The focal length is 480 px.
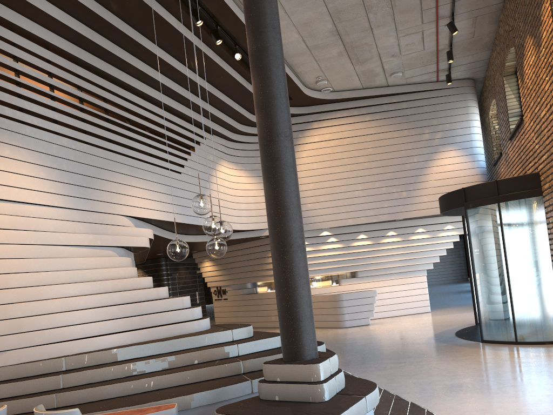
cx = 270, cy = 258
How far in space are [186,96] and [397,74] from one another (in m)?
5.25

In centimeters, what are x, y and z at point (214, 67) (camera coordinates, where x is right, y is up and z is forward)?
(-110, 375, 931)

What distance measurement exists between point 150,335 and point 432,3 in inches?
297

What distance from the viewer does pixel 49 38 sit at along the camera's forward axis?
6.72 meters

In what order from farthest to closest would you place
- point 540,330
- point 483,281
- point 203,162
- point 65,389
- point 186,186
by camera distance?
point 203,162
point 186,186
point 483,281
point 540,330
point 65,389

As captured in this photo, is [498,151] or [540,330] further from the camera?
[498,151]

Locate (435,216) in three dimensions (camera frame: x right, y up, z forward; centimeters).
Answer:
(454, 116, 1318)

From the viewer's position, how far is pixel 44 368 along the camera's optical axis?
567cm

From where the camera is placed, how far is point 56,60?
7.00 meters

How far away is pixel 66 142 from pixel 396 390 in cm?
569

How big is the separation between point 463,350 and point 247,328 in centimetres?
374

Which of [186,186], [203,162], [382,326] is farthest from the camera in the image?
[382,326]

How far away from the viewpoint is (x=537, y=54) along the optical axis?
6.99 meters

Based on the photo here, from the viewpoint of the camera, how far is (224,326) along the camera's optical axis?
23.8 ft

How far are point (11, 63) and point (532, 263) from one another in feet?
27.0

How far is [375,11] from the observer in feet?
28.3

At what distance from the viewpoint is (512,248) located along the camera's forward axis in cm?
792

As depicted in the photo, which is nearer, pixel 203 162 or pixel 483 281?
pixel 483 281

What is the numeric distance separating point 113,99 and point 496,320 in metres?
7.57

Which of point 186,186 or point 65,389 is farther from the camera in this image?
point 186,186

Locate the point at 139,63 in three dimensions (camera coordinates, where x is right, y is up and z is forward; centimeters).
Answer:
(-228, 338, 824)

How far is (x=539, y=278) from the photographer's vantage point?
25.3ft

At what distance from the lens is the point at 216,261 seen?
16160 mm
